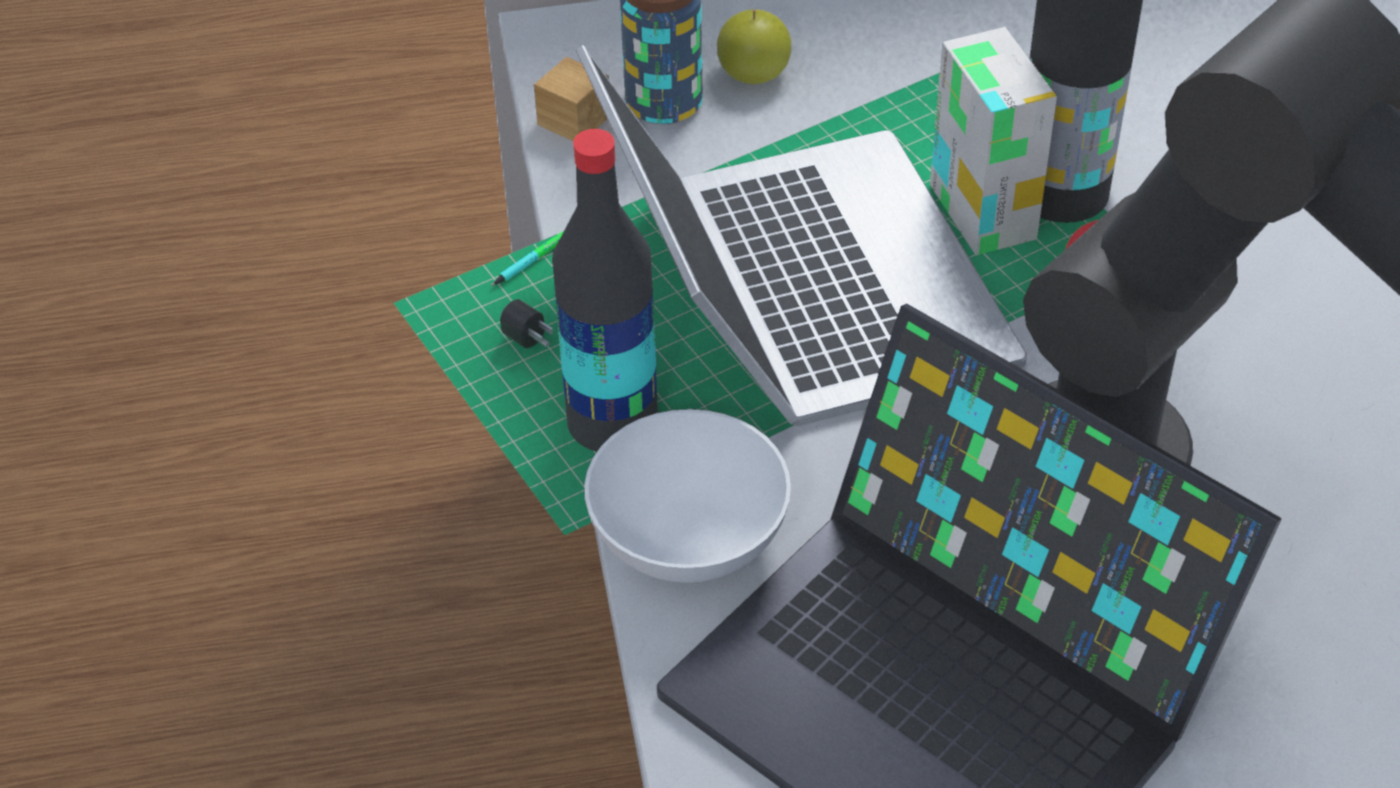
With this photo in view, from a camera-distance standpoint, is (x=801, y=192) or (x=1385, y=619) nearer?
(x=1385, y=619)

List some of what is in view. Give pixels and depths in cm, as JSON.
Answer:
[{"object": "bottle", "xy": [603, 303], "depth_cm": 160.6}, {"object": "pen", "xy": [527, 260], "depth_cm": 187.8}]

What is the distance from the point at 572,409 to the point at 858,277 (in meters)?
0.300

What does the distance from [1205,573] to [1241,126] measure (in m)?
0.329

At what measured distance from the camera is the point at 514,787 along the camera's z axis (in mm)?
2349

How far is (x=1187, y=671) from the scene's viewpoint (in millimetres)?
1504

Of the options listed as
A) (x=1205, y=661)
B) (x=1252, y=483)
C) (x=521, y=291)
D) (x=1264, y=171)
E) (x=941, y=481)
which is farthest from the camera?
(x=521, y=291)

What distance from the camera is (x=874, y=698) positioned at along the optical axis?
1553 millimetres

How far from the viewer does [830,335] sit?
1803 millimetres

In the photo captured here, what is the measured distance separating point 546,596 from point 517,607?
37 mm

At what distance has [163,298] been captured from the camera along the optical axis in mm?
2879

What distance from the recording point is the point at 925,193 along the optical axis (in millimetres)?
1924

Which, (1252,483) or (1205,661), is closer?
(1205,661)

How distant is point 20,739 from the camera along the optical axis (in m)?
2.401

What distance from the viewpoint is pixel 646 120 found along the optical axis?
2.007 metres

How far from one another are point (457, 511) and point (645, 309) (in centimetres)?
103.6

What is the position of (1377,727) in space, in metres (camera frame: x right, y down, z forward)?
(0.494, 0.243, 1.545)

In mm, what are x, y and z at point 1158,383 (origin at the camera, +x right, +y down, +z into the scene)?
(346, -8, 1598)
